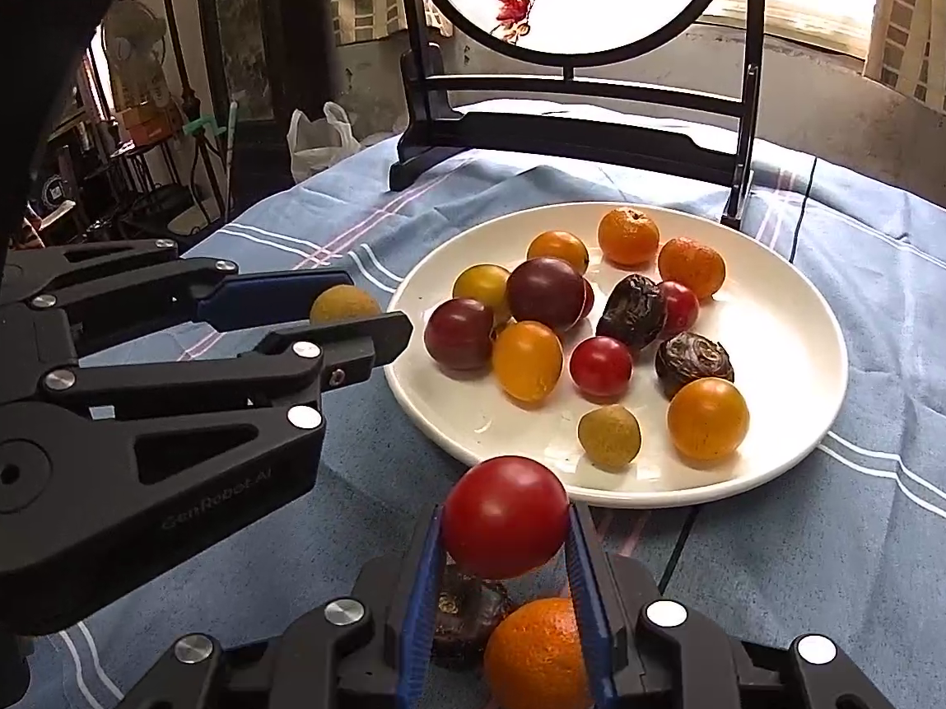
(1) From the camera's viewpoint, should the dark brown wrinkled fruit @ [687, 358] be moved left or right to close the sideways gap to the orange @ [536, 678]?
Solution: left
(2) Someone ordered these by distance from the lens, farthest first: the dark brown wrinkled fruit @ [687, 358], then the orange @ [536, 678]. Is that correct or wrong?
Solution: correct
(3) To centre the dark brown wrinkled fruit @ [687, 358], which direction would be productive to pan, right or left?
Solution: right
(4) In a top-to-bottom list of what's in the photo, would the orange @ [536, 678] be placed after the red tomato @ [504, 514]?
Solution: yes
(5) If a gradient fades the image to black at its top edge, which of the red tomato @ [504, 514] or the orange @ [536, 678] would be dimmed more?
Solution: the red tomato
